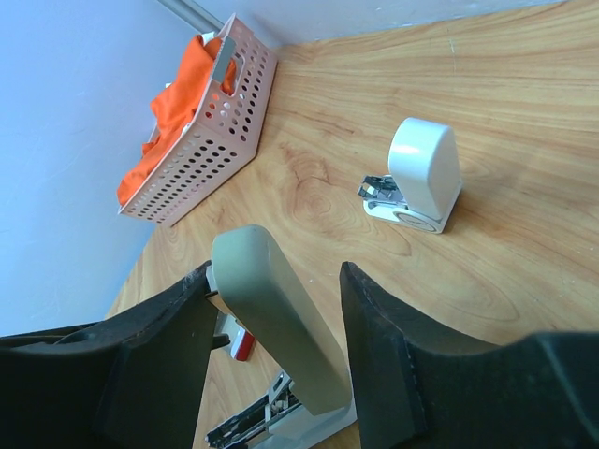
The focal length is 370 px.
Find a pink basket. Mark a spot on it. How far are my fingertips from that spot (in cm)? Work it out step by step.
Where the fingertips would meet: pixel (281, 270), depth ≈ 14.9 cm
Pink basket: pixel (219, 142), depth ≈ 41.1 cm
Forward = object depth - fingertip depth = 41.1 - 14.9 = 26.2 cm
Right of the fingertips ≈ -8.1 cm
Down from the fingertips ≈ -10.9 cm
Straight-line distance = √(forward² + right² + down²) = √(26.2² + (-8.1)² + (-10.9)²) = 29.5 cm
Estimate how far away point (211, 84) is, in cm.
40.4
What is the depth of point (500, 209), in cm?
16.3
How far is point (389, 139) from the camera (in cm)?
24.7
